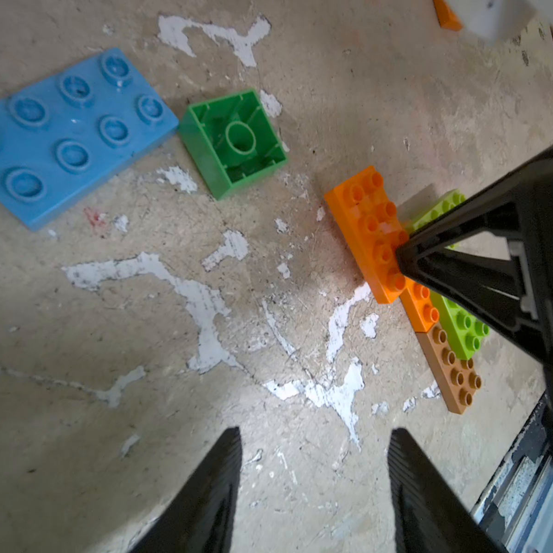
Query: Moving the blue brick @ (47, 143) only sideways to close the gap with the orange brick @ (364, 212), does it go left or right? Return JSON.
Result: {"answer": "right"}
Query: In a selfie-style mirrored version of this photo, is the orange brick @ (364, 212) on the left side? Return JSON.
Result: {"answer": "yes"}
